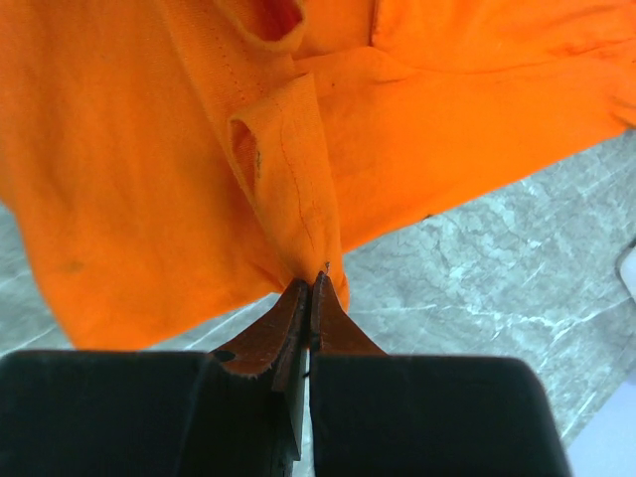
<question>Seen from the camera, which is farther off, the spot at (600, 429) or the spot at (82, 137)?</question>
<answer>The spot at (600, 429).</answer>
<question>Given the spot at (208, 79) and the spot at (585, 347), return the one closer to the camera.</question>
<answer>The spot at (208, 79).</answer>
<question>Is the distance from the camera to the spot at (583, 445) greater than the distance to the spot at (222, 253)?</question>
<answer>Yes.</answer>
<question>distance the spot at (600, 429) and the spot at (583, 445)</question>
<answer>1.1 inches.</answer>
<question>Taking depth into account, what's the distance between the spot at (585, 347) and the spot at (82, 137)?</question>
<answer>18.5 inches.</answer>
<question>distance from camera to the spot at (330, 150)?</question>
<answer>8.1 inches.</answer>
